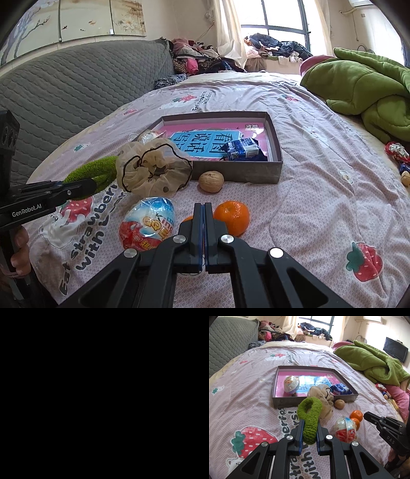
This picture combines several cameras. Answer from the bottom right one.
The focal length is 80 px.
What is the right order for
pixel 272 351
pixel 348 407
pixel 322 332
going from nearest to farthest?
pixel 348 407 → pixel 272 351 → pixel 322 332

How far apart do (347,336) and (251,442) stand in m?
3.611

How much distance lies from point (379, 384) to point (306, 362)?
1.940ft

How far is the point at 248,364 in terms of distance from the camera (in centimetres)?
37.5

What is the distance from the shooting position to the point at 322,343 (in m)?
2.484

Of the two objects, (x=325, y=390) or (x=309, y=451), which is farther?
(x=325, y=390)

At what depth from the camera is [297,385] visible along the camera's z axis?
0.234 metres

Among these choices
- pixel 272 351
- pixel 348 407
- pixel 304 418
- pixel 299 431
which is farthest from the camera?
pixel 272 351

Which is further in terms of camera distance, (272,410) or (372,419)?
(272,410)

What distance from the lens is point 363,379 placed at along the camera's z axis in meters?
0.509

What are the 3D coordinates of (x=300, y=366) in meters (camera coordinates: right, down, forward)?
(-0.042, -0.150, 0.386)

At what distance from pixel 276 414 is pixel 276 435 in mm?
60

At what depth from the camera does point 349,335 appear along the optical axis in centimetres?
225.9

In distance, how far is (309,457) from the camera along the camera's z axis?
0.440ft

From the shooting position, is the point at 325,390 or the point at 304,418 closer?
the point at 304,418

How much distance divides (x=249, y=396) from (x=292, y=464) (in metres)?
0.229

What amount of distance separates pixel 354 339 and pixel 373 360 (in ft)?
9.696

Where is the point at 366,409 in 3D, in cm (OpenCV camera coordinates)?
(22.6, 4.4, 27.0)

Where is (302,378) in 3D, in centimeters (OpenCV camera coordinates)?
(-3.1, -8.1, 34.7)

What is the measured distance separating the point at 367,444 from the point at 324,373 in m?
0.375

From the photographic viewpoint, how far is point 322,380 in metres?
0.367

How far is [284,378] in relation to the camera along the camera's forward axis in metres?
0.325

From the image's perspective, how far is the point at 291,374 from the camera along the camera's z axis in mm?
359
